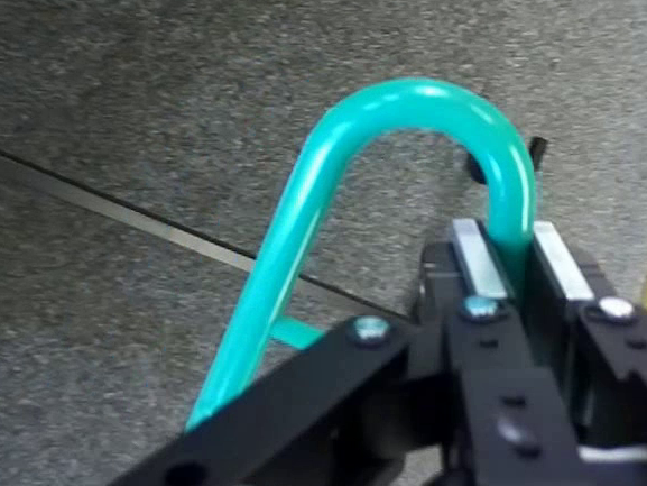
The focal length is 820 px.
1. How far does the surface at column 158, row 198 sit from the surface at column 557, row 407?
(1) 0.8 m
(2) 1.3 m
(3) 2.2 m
(2) 1.3 m
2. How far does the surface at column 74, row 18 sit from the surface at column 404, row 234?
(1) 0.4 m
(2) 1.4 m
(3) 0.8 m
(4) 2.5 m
(3) 0.8 m
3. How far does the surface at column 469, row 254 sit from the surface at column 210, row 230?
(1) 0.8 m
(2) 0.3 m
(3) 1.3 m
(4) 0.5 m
(3) 1.3 m
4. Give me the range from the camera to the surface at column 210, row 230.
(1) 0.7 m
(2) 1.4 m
(2) 1.4 m
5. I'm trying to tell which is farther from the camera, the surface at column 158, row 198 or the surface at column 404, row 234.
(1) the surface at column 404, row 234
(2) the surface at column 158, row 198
(1) the surface at column 404, row 234
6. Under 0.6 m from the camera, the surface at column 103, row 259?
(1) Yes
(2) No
(2) No
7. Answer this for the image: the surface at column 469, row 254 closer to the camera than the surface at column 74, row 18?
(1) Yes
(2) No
(1) Yes
